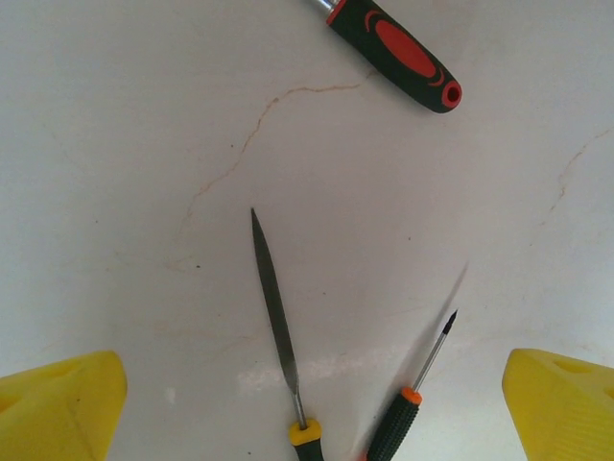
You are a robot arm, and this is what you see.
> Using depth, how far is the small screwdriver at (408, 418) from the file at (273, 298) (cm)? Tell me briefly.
Between the small screwdriver at (408, 418) and the file at (273, 298), the distance is 9.7 cm.
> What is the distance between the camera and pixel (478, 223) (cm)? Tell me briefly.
Pixel (478, 223) is at a depth of 19.3 cm.
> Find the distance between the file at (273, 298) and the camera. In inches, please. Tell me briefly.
The z-distance from the camera to the file at (273, 298) is 7.1 in.
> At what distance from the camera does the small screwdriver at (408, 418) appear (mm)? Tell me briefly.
Seen from the camera, the small screwdriver at (408, 418) lies at a depth of 196 mm.
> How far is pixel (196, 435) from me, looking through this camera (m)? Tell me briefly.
Measured from the camera, pixel (196, 435) is 0.189 m away.
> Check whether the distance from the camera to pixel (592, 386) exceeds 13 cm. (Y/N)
N
